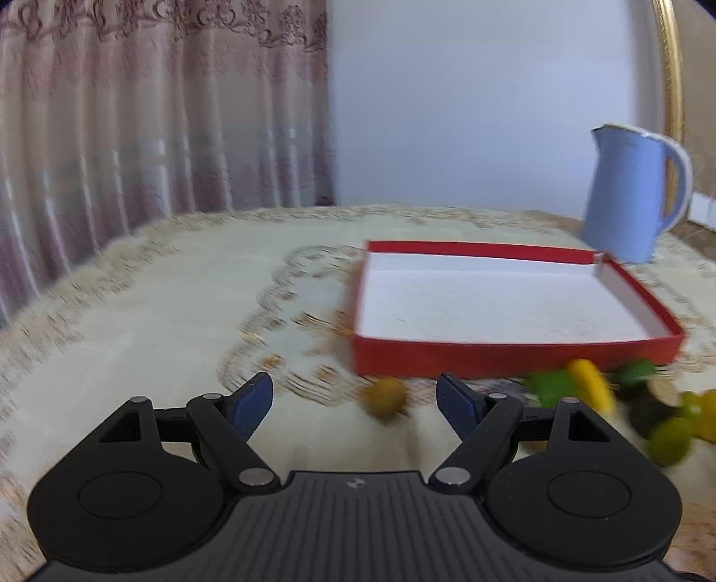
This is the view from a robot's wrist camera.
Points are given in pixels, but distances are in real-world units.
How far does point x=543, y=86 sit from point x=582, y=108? It's about 15.8 cm.
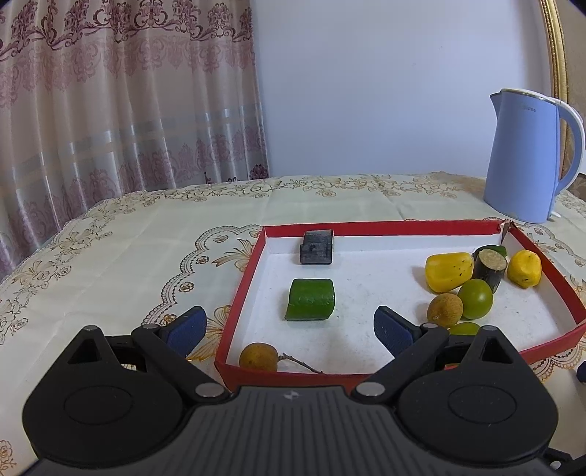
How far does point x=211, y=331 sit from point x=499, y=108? It's about 57.3 cm.
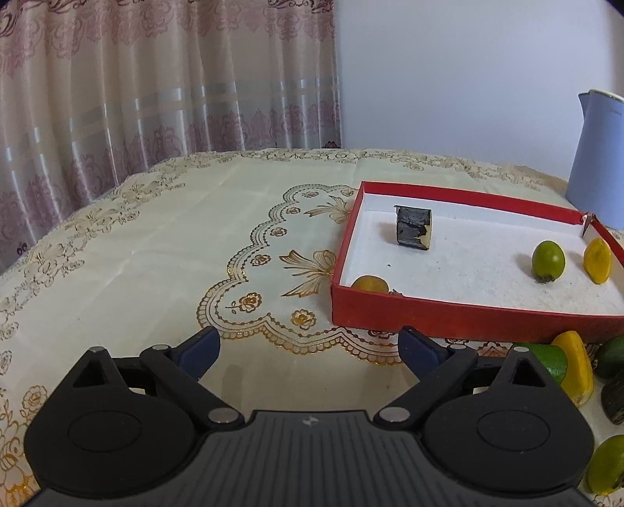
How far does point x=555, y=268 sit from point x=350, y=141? It's about 122.0 cm.
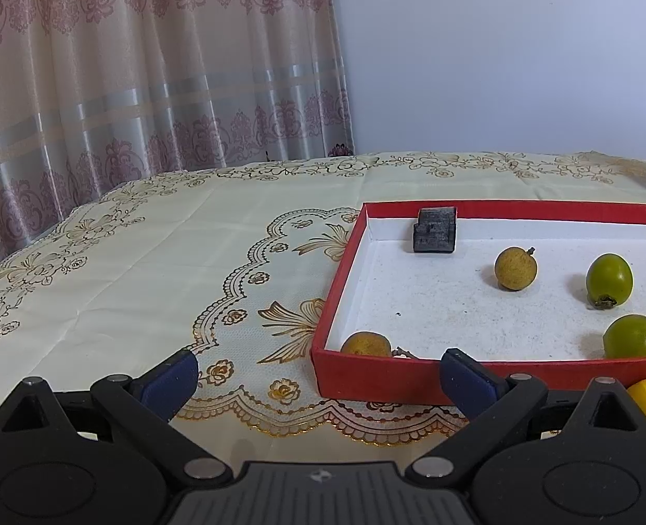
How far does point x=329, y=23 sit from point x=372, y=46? It's about 17.0 cm.
